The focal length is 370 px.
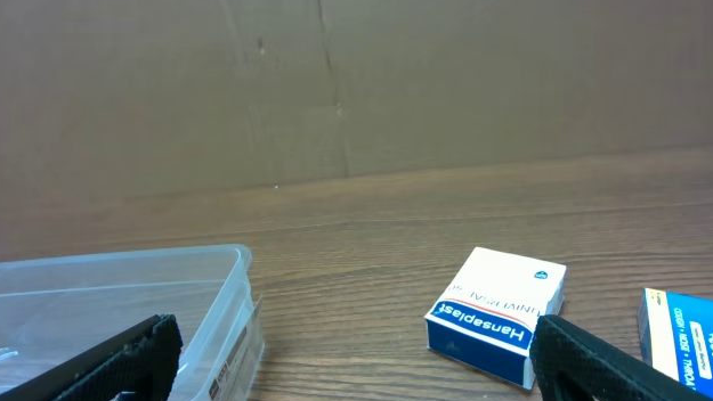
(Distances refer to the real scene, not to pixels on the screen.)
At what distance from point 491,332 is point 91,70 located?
2.301 ft

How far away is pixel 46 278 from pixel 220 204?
306mm

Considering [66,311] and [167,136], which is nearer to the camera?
[66,311]

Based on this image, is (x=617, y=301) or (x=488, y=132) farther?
(x=488, y=132)

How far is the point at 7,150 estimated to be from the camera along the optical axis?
686 millimetres

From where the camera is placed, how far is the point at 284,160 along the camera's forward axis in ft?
2.11

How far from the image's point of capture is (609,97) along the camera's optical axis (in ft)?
1.78

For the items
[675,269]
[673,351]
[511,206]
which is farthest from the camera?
[511,206]

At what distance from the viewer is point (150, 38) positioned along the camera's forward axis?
0.57 meters

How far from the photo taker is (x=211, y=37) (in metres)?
0.56

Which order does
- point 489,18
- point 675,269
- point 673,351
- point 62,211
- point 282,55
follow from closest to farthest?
point 673,351 → point 675,269 → point 489,18 → point 282,55 → point 62,211

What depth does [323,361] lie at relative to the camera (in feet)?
1.01

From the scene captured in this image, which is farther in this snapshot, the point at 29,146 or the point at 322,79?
the point at 29,146

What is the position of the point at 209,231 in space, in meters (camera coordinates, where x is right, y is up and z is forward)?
(-0.216, -0.046, 0.539)

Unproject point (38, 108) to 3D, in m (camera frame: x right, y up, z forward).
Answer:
(-0.565, 0.163, 0.640)

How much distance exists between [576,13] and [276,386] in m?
0.58

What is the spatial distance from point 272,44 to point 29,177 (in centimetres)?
57.1

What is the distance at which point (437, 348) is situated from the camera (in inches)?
11.63

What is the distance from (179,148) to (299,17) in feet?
1.02

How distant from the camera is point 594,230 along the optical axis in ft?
1.35

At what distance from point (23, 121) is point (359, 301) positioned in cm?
71.4

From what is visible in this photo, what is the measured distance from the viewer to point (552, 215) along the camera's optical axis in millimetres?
448

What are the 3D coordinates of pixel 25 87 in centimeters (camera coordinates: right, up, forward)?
(-57.1, 19.6, 62.2)
